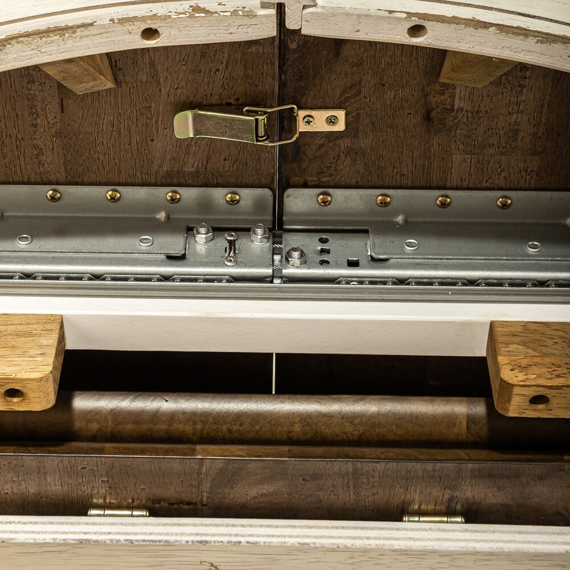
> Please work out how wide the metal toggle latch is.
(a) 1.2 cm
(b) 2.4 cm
b
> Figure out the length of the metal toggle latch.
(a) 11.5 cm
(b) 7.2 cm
a
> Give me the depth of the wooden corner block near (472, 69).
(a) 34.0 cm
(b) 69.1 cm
b
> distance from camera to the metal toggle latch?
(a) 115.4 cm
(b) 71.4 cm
b
